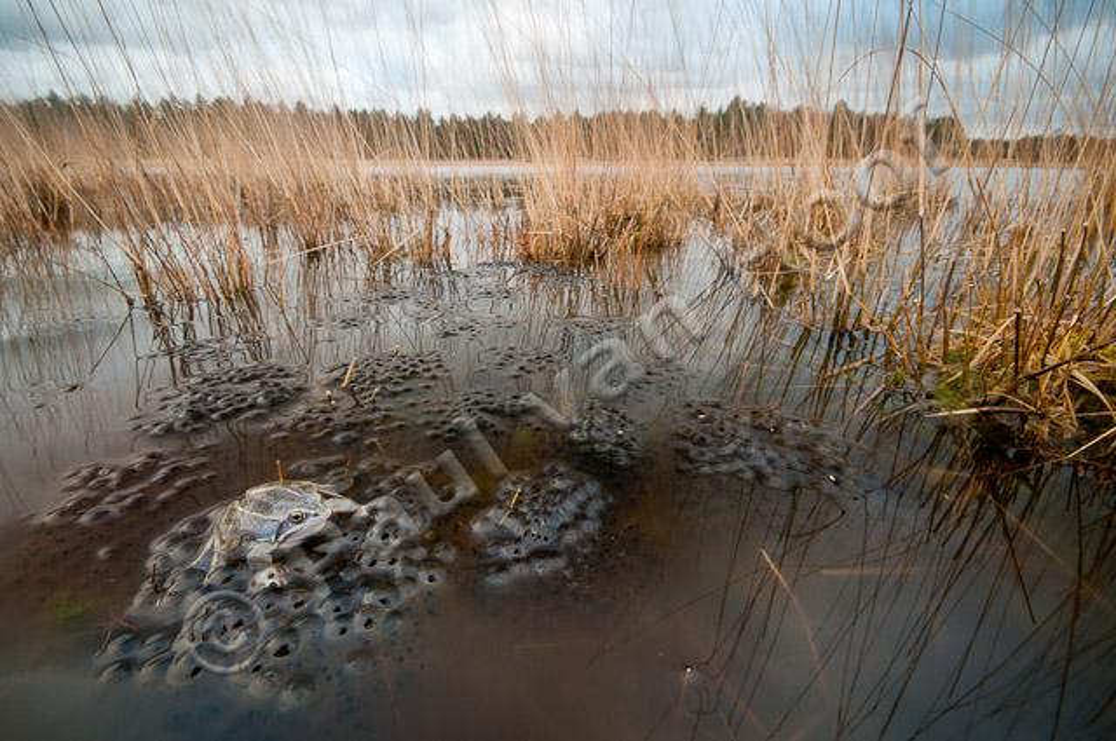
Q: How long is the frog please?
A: 3.2 inches.
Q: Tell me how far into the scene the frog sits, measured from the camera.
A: 11.9 inches.
